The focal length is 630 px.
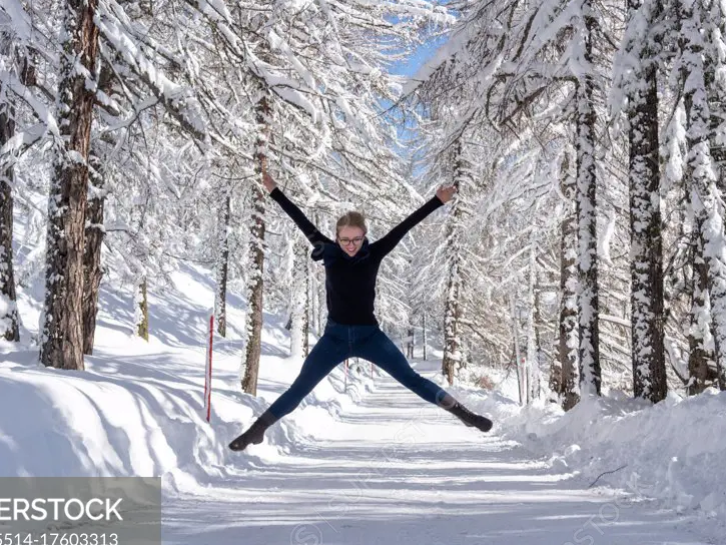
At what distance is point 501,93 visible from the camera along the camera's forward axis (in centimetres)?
1166

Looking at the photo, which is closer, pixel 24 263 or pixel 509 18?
pixel 509 18

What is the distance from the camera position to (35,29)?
8.02m

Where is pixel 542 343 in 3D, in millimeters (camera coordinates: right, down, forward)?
(8464, 3344, 29568)

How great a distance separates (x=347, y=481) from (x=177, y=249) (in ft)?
104

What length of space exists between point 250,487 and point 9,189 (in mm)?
7803

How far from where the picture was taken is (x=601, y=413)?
8684 millimetres

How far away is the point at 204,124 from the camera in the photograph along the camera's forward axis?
837 centimetres

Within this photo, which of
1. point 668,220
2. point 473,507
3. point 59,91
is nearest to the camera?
point 473,507

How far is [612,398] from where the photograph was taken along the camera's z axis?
9.27 meters

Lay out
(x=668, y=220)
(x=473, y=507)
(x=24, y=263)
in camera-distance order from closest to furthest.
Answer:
(x=473, y=507), (x=668, y=220), (x=24, y=263)

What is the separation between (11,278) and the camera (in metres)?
11.3

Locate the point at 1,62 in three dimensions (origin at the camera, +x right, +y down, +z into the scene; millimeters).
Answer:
(-4265, -2470, 7693)

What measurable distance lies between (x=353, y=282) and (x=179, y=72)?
6591 millimetres

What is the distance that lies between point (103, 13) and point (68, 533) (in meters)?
6.67

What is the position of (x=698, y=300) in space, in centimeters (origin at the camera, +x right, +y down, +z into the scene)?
(603, 50, 1120)

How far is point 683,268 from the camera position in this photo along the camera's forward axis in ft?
44.5

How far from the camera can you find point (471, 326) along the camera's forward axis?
30.4 m

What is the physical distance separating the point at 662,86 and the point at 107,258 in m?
18.2

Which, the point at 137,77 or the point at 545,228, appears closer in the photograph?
the point at 137,77

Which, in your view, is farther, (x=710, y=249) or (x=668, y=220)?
(x=668, y=220)

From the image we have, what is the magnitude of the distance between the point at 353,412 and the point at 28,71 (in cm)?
1149

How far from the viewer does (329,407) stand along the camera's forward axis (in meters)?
16.7
